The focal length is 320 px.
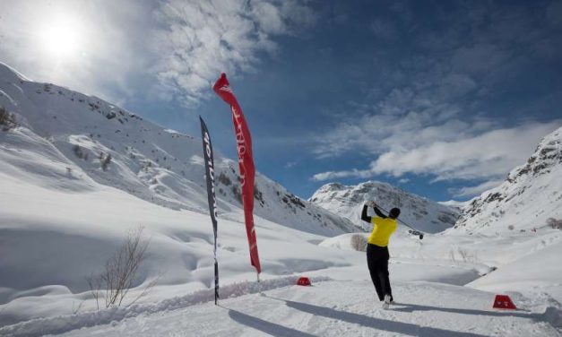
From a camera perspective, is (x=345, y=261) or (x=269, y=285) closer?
(x=269, y=285)

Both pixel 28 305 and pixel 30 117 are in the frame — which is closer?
pixel 28 305

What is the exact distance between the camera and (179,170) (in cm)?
5516

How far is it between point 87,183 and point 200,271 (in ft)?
65.5

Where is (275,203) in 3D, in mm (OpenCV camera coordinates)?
(-1124, 7215, 66188)

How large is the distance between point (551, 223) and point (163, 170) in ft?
194

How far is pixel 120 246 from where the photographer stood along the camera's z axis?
406 inches

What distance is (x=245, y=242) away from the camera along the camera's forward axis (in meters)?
19.3

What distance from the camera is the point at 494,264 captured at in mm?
20250

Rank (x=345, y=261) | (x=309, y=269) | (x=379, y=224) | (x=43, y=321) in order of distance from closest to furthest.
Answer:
(x=43, y=321) → (x=379, y=224) → (x=309, y=269) → (x=345, y=261)

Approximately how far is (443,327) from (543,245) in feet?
51.3

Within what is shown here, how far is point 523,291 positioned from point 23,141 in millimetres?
35416

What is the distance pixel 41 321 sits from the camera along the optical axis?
4395 millimetres

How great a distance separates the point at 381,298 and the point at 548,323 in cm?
245

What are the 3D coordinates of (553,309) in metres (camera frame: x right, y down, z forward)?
(4.31, 2.23, 5.00)

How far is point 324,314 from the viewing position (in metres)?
5.30

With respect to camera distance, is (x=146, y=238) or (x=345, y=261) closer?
(x=146, y=238)

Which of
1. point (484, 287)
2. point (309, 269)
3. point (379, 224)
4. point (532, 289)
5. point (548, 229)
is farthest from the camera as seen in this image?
point (548, 229)

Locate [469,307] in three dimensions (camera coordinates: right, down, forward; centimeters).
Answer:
(335, 248, 563)

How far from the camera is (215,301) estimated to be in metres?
6.13

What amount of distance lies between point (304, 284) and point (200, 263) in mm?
4800

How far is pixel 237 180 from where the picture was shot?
61875 mm

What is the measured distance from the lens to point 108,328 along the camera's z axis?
4.52 m
